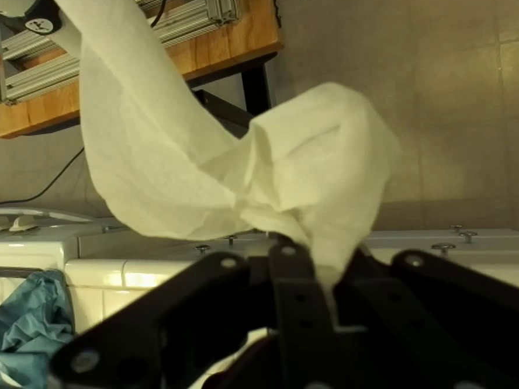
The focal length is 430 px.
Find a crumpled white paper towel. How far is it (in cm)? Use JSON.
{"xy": [156, 121], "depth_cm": 15.4}
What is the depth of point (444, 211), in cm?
136.1
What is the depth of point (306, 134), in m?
0.152
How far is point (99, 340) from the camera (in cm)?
9.1
